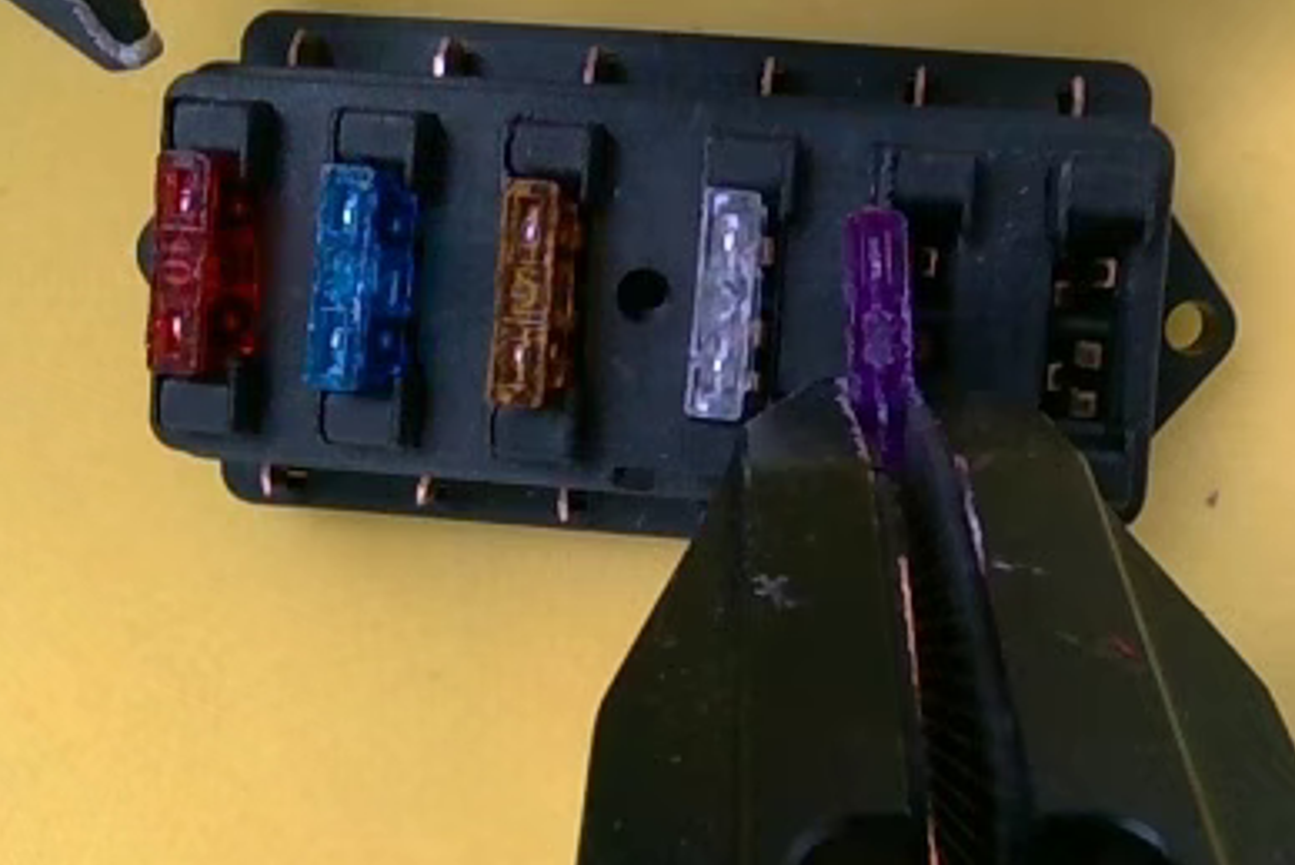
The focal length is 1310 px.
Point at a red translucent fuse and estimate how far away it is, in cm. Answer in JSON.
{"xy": [201, 325], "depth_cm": 12.0}
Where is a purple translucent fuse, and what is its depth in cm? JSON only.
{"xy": [876, 235], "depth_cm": 10.9}
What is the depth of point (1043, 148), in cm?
11.6
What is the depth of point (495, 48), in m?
0.136
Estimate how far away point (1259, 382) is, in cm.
13.8
